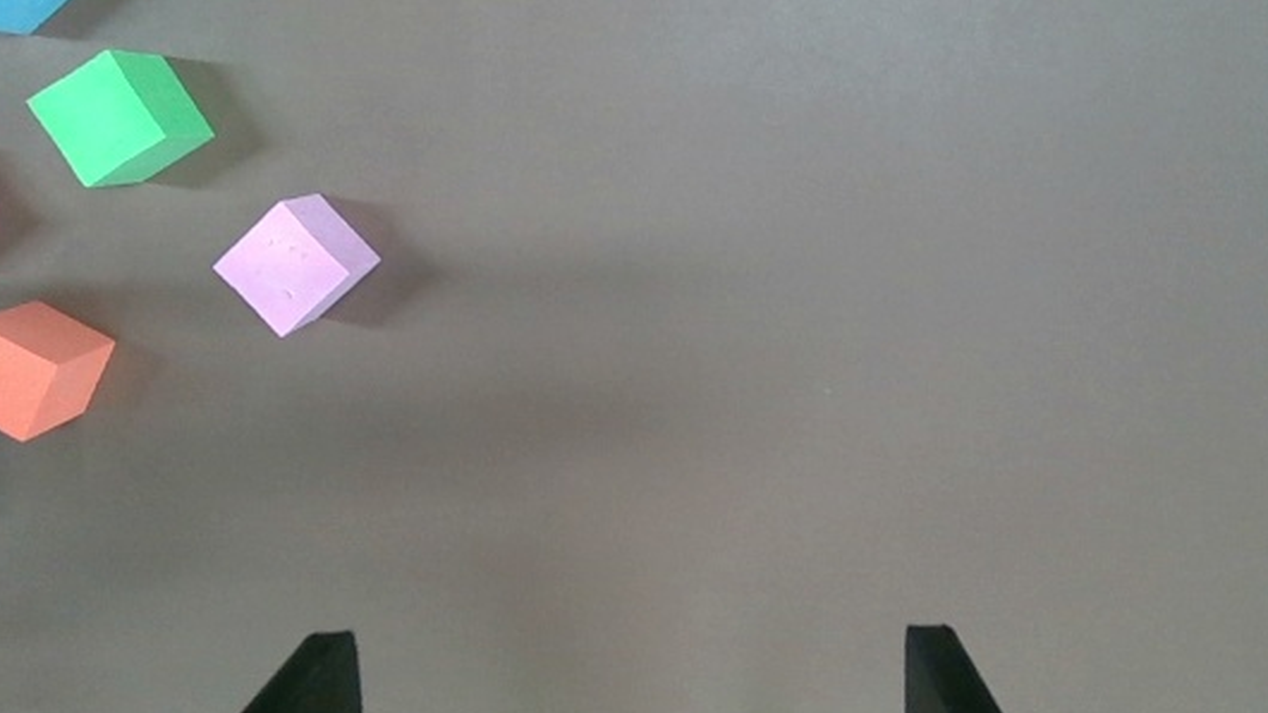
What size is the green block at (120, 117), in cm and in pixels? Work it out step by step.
Actual span ~ 8.0 cm
Endpoints: (63, 155), (178, 81)
Apparent span = sqrt((178 - 63)**2 + (155 - 81)**2) = 137 px
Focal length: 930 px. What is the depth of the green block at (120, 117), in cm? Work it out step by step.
Depth = focal length * actual span / apparent span = 930 * 8.0 / 137 = 54.3 cm
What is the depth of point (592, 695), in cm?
69.1
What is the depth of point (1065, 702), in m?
0.688
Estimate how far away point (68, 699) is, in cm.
69.7
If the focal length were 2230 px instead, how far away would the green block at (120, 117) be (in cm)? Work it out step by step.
Depth = focal length * actual span / apparent span = 2230 * 8.0 / 137 = 130.2 cm
